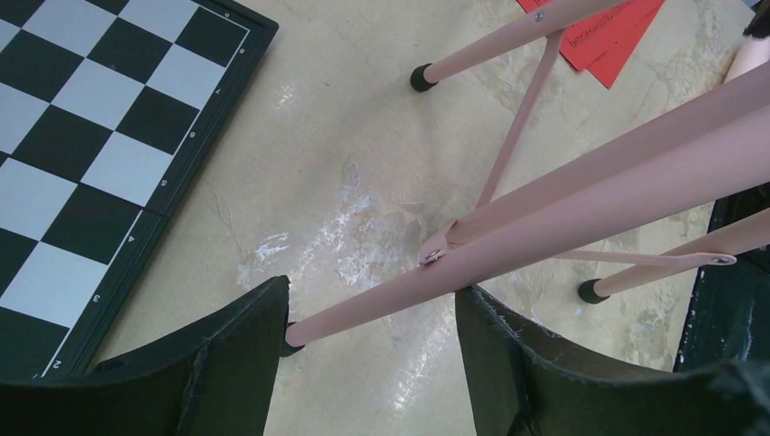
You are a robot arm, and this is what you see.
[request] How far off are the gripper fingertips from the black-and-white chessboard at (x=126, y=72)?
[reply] approximately 21.7 cm
